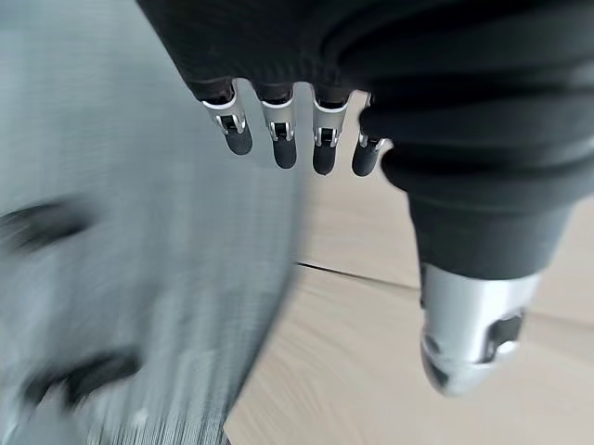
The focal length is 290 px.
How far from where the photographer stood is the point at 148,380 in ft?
1.996

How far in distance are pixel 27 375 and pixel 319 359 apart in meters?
0.511

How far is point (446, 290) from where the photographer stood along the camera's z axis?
0.231 ft

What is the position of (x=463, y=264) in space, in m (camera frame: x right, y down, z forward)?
(0.035, 0.006, 0.064)

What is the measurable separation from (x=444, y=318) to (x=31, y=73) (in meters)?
0.696

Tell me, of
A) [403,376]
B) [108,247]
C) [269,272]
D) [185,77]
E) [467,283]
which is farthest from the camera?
[269,272]

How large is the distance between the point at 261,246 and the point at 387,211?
368 millimetres

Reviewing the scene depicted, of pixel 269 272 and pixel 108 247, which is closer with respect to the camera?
pixel 108 247

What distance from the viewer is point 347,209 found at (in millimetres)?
600

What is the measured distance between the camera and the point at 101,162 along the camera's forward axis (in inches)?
21.35

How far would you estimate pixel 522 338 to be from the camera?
0.356 m

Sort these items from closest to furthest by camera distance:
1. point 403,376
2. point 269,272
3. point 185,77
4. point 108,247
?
point 185,77, point 403,376, point 108,247, point 269,272

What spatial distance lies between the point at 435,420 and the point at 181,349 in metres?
0.515

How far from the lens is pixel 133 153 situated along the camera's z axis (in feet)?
1.883

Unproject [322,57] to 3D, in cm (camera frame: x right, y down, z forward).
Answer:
(0.4, -4.0, 6.4)

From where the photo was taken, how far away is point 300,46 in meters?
0.064

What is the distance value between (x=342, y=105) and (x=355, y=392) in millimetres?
523

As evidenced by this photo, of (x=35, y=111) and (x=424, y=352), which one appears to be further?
(x=35, y=111)

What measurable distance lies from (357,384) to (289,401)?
0.213 metres

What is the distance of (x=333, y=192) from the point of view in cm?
63.6

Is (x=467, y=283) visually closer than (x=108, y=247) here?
Yes

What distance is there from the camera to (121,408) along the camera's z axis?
0.578 meters

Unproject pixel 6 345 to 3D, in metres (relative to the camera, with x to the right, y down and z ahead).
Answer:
(-0.481, 0.173, 0.468)
